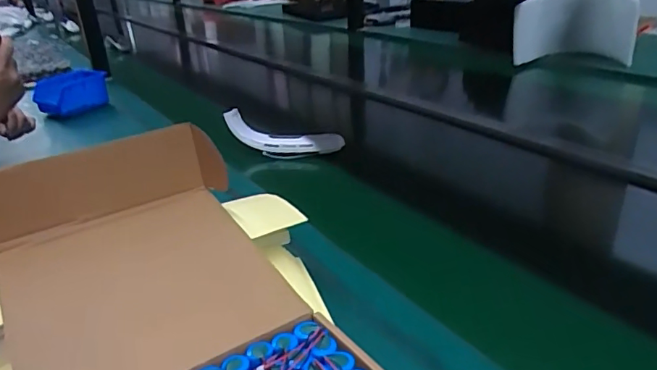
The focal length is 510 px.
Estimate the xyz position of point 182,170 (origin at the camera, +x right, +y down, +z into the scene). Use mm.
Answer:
(-137, -13, 472)

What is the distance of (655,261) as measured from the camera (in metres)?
1.47

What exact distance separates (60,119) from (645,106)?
4.205 ft

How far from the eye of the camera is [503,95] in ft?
4.30

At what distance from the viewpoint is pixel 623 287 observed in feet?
5.14

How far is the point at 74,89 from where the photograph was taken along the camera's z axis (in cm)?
113.3

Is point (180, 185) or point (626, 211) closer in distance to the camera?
point (180, 185)

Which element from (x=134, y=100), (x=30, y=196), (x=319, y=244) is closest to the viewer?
(x=30, y=196)

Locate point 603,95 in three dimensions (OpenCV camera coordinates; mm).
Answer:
(618, -200, 1218)

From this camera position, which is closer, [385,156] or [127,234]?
[127,234]

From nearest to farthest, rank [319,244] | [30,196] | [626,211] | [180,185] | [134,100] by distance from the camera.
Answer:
[30,196] < [180,185] < [319,244] < [134,100] < [626,211]

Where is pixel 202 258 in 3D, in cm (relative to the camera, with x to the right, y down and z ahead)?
(-11.0, 6.4, 43.6)

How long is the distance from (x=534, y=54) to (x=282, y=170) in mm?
779

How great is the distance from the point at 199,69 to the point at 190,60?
0.279 feet

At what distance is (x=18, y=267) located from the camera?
0.41 m

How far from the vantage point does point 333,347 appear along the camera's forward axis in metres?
0.34

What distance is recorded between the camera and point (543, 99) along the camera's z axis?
4.287ft

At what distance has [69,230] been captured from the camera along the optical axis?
43.5 centimetres

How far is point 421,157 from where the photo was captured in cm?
148.2

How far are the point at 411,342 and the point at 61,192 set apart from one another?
32.1 centimetres

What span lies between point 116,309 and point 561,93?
3.836 feet

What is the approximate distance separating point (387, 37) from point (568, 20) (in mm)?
732
